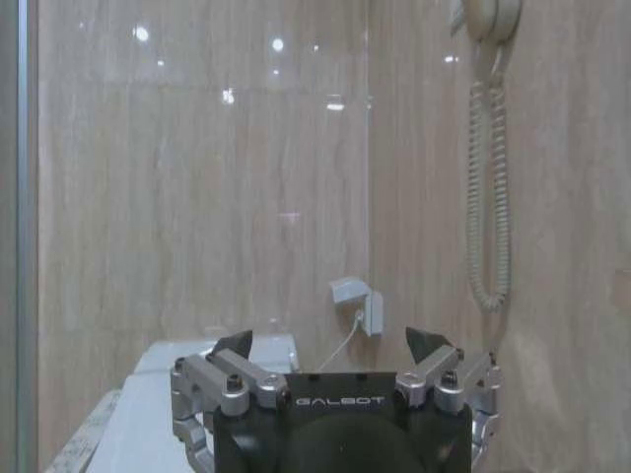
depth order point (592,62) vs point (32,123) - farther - Point (32,123).
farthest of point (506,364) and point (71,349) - Point (71,349).
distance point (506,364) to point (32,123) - 1.26 m.
